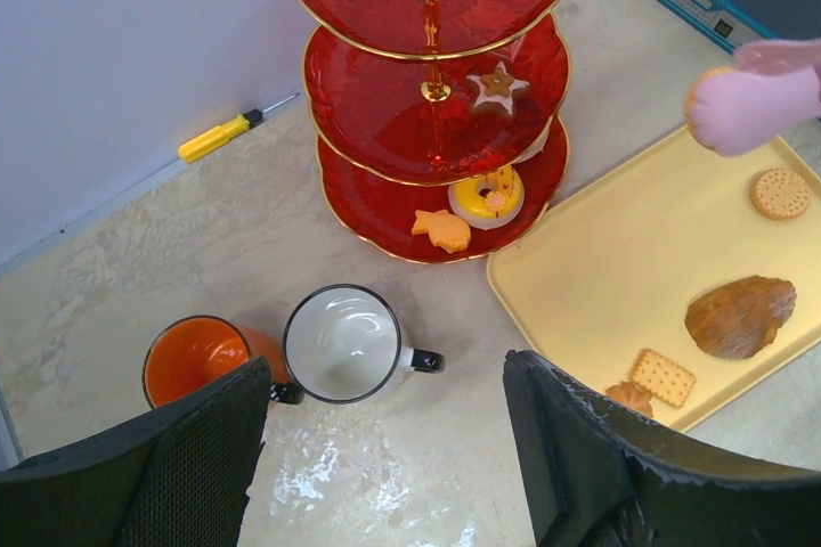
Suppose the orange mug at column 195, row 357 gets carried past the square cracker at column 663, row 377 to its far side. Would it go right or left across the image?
right

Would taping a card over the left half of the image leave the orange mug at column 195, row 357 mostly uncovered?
no

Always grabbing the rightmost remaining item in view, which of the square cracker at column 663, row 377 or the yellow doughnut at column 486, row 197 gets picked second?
the yellow doughnut

